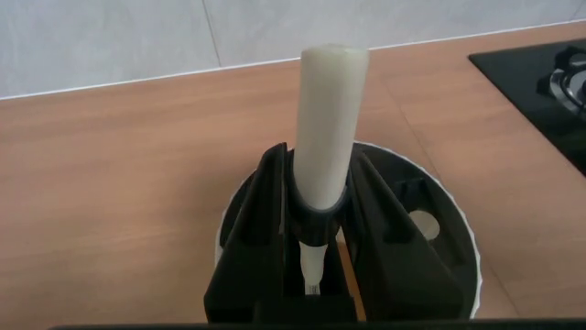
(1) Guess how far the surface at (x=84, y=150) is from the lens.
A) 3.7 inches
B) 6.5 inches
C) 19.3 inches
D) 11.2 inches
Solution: C)
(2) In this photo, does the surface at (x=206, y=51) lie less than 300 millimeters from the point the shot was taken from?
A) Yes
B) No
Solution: B)
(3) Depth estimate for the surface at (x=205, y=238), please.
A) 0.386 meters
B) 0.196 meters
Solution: A)
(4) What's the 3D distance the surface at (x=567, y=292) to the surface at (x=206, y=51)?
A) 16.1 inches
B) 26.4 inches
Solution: B)
